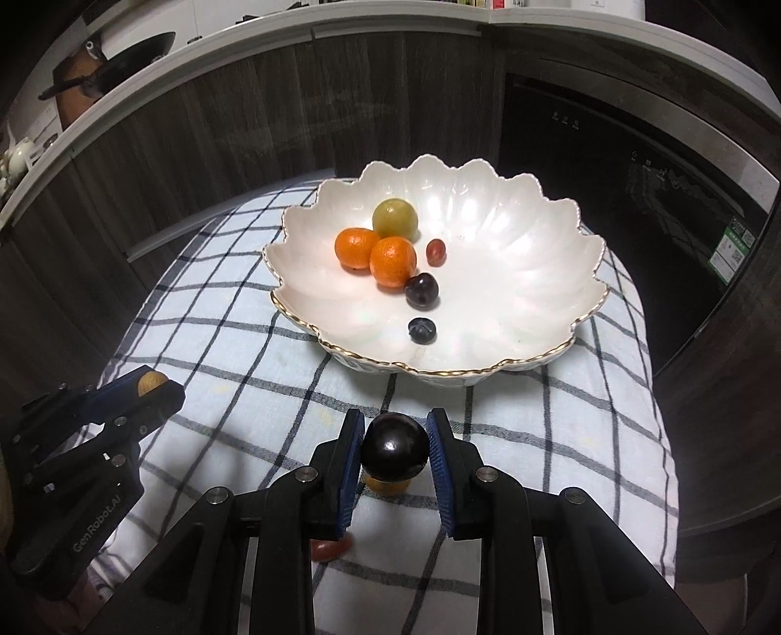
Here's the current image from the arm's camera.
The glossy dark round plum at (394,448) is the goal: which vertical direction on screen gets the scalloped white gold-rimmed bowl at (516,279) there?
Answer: down
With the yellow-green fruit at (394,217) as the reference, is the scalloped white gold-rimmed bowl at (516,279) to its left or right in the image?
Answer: right
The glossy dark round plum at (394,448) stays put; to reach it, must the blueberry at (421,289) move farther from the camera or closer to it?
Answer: closer
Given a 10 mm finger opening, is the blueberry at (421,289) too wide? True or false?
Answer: true
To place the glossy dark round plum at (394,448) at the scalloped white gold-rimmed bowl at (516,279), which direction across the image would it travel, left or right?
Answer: right
